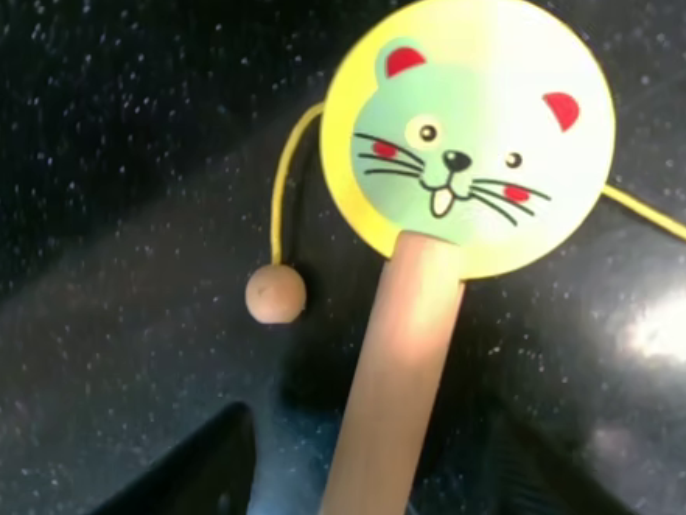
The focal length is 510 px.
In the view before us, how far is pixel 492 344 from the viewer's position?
0.10 metres

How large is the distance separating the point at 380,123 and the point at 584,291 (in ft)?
0.16

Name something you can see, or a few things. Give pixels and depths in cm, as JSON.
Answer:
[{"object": "wooden rattle drum", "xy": [464, 122], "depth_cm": 8.2}, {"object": "long handle", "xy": [389, 394], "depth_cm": 8.5}]

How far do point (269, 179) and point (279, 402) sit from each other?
0.05 meters

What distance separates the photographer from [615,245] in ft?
0.30

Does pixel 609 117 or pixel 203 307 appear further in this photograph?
pixel 203 307

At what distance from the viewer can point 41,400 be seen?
0.12 m

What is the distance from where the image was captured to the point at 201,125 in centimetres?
10.8

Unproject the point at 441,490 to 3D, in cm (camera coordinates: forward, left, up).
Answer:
(10.1, -2.0, -4.7)

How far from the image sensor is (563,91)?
8.0 cm

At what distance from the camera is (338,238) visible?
10.3 centimetres

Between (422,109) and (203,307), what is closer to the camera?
(422,109)

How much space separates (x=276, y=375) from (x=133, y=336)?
0.110 feet

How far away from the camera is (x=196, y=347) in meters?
0.11

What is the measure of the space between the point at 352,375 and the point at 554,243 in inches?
1.87

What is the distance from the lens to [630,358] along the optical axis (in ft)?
0.30

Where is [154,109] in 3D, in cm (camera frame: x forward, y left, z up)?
(11.0, 4.0, 3.1)
